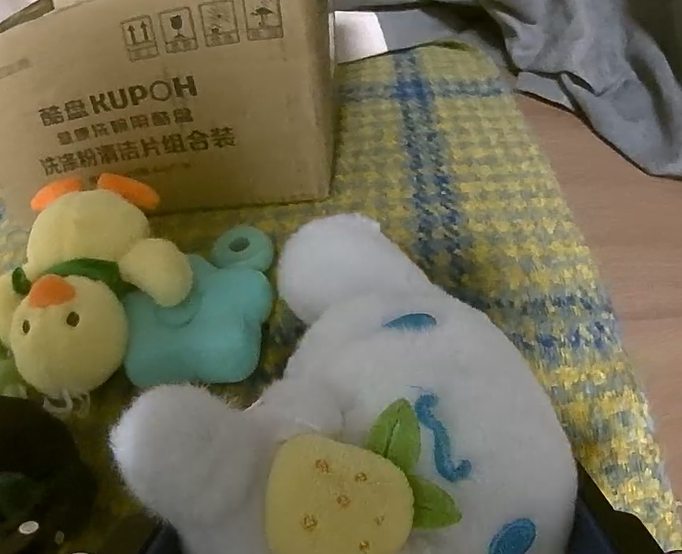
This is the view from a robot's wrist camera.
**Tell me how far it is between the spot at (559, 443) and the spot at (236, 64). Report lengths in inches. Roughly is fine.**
9 inches

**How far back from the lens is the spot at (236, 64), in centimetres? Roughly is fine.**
22 centimetres

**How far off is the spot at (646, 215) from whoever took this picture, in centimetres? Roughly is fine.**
28 centimetres

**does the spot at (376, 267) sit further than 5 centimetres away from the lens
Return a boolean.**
True

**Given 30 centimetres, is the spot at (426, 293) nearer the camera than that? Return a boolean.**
True

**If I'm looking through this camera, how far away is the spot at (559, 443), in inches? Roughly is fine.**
4 inches

